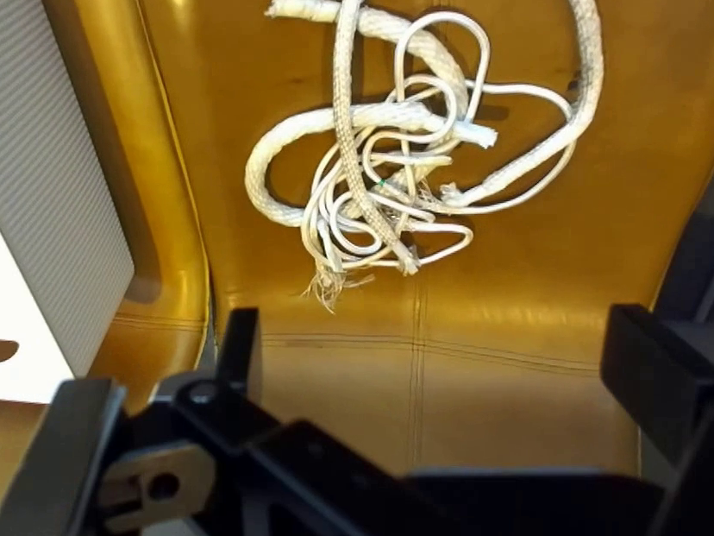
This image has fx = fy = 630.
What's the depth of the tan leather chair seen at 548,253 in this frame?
about 57.6 cm
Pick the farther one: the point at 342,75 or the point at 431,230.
the point at 431,230
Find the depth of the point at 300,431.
about 9.7 cm
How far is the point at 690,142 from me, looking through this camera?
about 49.7 cm
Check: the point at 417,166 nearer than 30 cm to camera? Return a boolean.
false
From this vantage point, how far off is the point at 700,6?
about 43.8 cm
